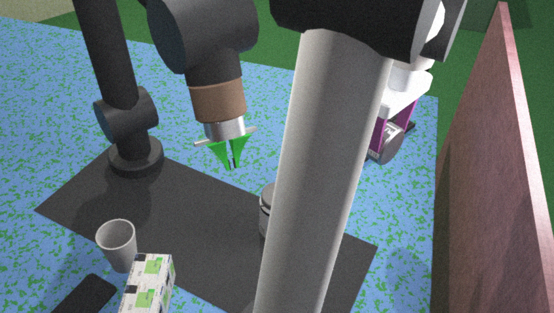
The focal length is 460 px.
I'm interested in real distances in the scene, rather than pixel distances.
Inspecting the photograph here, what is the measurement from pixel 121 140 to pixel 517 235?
0.768 m

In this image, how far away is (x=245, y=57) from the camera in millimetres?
2728

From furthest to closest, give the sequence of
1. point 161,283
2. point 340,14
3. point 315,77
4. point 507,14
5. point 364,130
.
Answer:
1. point 507,14
2. point 161,283
3. point 364,130
4. point 315,77
5. point 340,14

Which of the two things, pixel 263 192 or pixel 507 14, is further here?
pixel 507 14

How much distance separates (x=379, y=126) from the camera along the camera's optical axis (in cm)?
82.1

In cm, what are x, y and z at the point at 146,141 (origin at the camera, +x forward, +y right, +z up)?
(102.8, -29.4, 3.3)

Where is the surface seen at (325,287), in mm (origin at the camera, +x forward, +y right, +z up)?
(518, 54, -149)

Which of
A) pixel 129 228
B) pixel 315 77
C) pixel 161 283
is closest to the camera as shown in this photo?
pixel 315 77

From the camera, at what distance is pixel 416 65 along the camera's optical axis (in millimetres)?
740

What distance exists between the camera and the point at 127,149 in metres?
1.013

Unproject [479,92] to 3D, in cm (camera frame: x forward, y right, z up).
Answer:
(110.0, 48.8, 15.5)

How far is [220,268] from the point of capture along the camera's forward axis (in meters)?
0.884

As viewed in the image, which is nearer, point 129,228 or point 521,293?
point 521,293

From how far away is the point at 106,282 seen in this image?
846 millimetres

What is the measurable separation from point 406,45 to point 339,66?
0.056 meters

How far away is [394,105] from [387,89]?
0.142 ft

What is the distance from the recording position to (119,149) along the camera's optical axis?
1022mm

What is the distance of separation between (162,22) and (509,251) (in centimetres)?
58.8

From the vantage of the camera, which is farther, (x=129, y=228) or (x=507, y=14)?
(x=507, y=14)

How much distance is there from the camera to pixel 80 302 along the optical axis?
81.6cm

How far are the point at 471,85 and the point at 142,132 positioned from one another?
0.850 m

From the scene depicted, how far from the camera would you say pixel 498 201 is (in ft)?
2.585

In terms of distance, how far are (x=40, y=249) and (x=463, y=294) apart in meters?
0.826
